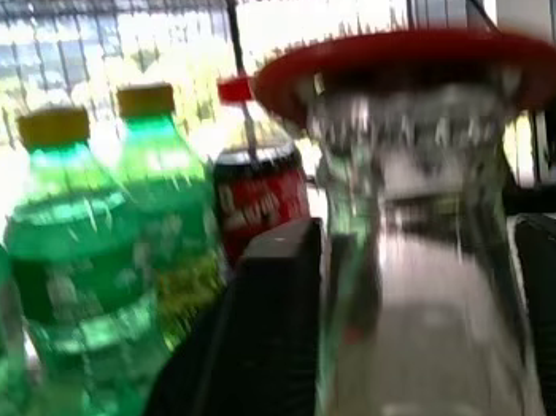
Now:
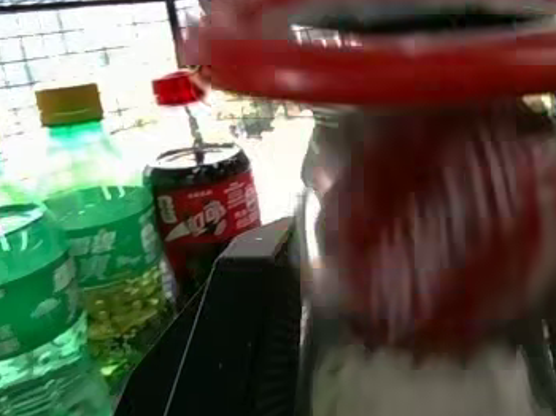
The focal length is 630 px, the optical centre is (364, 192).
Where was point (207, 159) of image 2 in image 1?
[262, 156]
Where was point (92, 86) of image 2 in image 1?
[169, 86]
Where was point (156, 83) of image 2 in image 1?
[220, 86]
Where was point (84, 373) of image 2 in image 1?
[152, 342]
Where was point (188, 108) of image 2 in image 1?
[246, 108]
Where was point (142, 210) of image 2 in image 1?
[204, 199]
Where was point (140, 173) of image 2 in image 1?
[203, 167]
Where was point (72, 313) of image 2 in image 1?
[145, 287]
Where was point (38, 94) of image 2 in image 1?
[120, 91]
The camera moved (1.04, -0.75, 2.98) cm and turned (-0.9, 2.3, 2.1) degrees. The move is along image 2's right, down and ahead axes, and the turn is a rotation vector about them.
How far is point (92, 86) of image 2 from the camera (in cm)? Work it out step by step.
Same point in image 1: (169, 86)
Lens distortion: small
Corrected for the turn = (169, 86) rotated by (0.9, -2.3, -2.1) degrees = (136, 82)
Parallax in x = 136 - 92 = 44 px
Pixels from centre = 136 - 364 = -228 px
Depth = (focal length * move right - pixels from centre * move ahead) / parallax = (630 * 1.04 - (-228) * 2.98) / 44 = (655.2 - (-679.44)) / 44 = 1334.64 / 44 = 30.3 cm
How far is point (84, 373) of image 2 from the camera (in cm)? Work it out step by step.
Same point in image 1: (152, 342)
Lens distortion: small
Corrected for the turn = (152, 342) rotated by (0.9, -2.3, -2.1) degrees = (130, 342)
Parallax in x = 130 - 84 = 46 px
Pixels from centre = 130 - 364 = -234 px
Depth = (focal length * move right - pixels from centre * move ahead) / parallax = (630 * 1.04 - (-234) * 2.98) / 46 = (655.2 - (-697.32)) / 46 = 1352.52 / 46 = 29.4 cm
